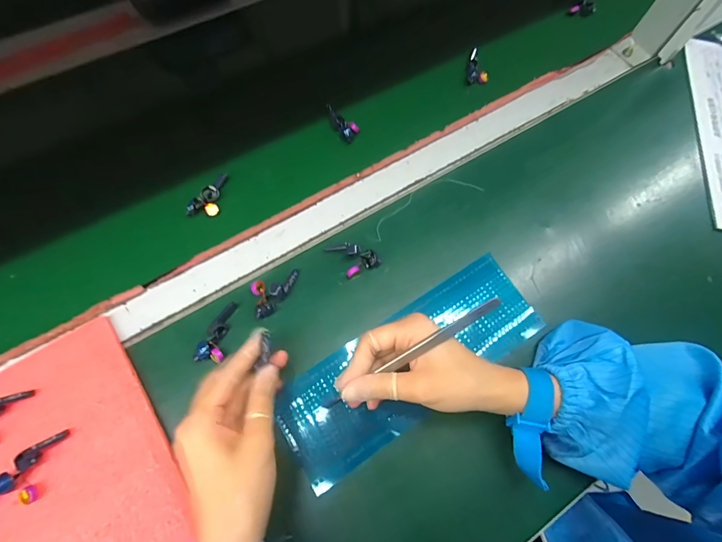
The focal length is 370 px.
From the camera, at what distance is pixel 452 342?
276 mm

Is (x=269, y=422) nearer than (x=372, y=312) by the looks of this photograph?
Yes

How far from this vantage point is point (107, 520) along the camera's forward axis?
26.8 centimetres

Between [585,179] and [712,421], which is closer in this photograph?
[712,421]

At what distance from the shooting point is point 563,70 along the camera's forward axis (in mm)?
460

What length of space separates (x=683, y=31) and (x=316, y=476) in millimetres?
618

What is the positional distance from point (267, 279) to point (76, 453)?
193mm

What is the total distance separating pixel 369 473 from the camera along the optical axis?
0.297 metres

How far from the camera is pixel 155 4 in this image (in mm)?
450

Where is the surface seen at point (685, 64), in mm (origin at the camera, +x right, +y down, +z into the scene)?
(403, -256, 462)

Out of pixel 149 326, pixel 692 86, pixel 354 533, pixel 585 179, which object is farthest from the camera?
pixel 692 86

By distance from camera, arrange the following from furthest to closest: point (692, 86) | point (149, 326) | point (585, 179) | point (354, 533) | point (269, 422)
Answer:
point (692, 86)
point (585, 179)
point (149, 326)
point (354, 533)
point (269, 422)

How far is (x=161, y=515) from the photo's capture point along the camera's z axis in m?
0.270

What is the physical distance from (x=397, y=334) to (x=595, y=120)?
1.209ft

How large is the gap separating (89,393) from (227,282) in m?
0.135

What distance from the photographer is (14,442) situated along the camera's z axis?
278mm

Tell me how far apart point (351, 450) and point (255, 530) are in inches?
4.02

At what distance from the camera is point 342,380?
273 mm

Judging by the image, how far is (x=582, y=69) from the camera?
456 millimetres

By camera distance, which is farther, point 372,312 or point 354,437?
point 372,312

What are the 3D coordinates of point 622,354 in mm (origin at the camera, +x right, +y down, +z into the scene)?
(187, 60, 267)

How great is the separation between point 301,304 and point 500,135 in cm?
29.2

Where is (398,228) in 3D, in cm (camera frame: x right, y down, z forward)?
(3.8, -4.2, 37.3)
